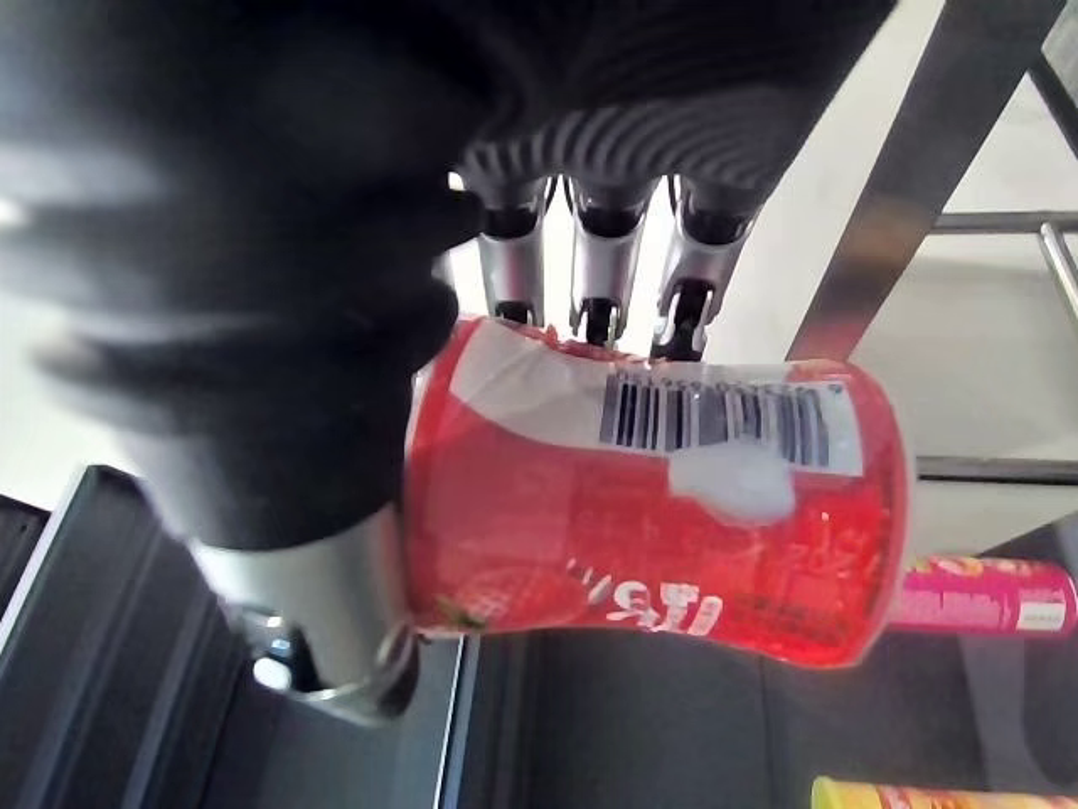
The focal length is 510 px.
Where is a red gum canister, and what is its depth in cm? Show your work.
Location: (657, 508)
Edge pixels: (642, 630), (671, 363)
Span in pixels = sqrt((671 - 642)^2 + (630 - 363)^2) = 269 px
Physical span: about 4.9 cm
Depth = focal length * physical span / span in pixels = 510 * 4.9 / 269 = 9.3 cm
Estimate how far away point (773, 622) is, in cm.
8.8
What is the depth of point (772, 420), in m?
0.091
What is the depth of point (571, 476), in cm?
8.6
